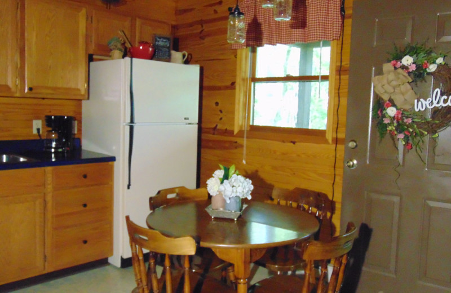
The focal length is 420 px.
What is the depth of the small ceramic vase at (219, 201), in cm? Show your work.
Opposite edges: (219, 192), (219, 209)
True size parallel to the image plane ≈ 8.8 cm
Size in pixels = 209 − 192 = 17 px
Depth = focal length × true size ÷ size in pixels = 420 × 8.8 ÷ 17 = 217.4 cm
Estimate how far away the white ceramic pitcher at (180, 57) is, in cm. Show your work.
Opposite edges: (170, 56), (187, 56)
True size parallel to the image plane ≈ 15.0 cm
Size in pixels = 187 − 170 = 17 px
Depth = focal length × true size ÷ size in pixels = 420 × 15.0 ÷ 17 = 370.6 cm
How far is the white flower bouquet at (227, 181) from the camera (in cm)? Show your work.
Opposite edges: (206, 186), (253, 186)
True size parallel to the image plane ≈ 23.6 cm
Size in pixels = 253 − 206 = 47 px
Depth = focal length × true size ÷ size in pixels = 420 × 23.6 ÷ 47 = 210.9 cm
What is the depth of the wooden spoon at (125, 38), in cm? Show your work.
Opposite edges: (120, 29), (130, 47)
True size parallel to the image plane ≈ 17.7 cm
Size in pixels = √((130 − 120)² + (47 − 29)²) = 21 px
Depth = focal length × true size ÷ size in pixels = 420 × 17.7 ÷ 21 = 354.0 cm
